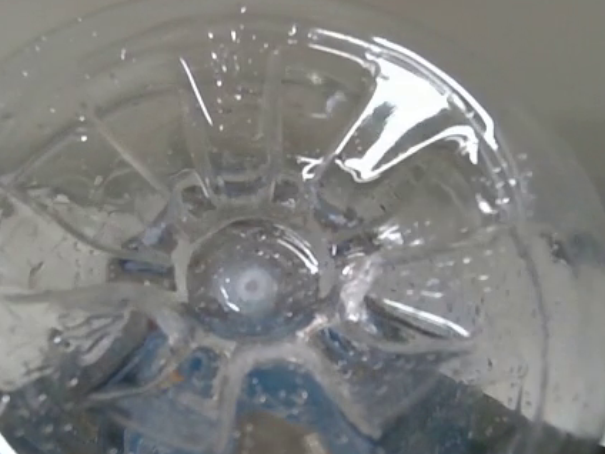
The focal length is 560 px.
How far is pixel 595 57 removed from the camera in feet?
1.471

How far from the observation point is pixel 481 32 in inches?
17.67

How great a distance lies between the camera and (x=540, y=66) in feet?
1.529

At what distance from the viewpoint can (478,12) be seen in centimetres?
43.5

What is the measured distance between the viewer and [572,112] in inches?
19.71

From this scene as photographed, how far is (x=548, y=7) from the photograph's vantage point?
0.421 m

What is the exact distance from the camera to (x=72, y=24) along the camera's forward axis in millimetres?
514

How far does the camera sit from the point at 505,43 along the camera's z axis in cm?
45.4

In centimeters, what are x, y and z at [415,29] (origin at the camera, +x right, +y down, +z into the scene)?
(8.8, -15.4, 45.3)

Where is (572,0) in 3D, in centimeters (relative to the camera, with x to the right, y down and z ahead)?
(19.0, -15.8, 41.2)

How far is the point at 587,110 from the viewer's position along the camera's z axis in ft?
1.627

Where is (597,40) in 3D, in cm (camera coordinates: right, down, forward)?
(22.0, -13.8, 43.6)
